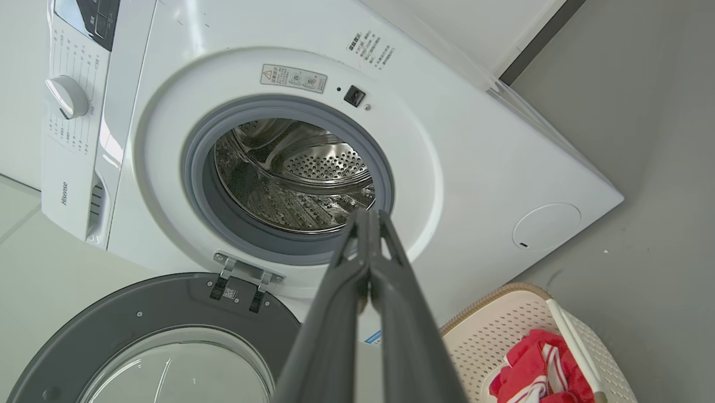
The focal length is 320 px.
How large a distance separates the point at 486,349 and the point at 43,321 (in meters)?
0.982

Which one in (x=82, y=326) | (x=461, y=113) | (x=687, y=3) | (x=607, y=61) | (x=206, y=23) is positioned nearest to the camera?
(x=206, y=23)

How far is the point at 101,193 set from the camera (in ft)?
1.705

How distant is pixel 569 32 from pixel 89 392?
4.179ft

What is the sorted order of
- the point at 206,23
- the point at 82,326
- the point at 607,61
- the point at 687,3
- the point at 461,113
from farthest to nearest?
1. the point at 607,61
2. the point at 687,3
3. the point at 82,326
4. the point at 461,113
5. the point at 206,23

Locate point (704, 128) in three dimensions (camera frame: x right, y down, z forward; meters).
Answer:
(0.542, -0.114, 0.466)

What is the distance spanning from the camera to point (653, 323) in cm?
42.6

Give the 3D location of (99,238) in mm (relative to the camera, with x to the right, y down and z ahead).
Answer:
(-470, 67, 579)

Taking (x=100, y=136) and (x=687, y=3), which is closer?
(x=100, y=136)

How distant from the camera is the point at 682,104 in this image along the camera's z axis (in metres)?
0.510

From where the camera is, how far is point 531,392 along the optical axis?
44.3cm

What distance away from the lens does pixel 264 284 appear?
64.0 centimetres

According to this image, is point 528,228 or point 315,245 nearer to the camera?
point 528,228

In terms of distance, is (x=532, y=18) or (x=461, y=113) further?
(x=532, y=18)

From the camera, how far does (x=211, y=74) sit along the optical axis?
40.5cm

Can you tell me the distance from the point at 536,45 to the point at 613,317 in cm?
76.3

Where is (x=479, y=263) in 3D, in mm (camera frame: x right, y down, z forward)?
(229, 116, 598)

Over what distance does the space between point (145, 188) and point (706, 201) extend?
0.847m

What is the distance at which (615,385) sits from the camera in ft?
1.150

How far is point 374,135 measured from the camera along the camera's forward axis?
18.04 inches

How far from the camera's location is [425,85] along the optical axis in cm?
39.1

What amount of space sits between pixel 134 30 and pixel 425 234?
1.634 ft
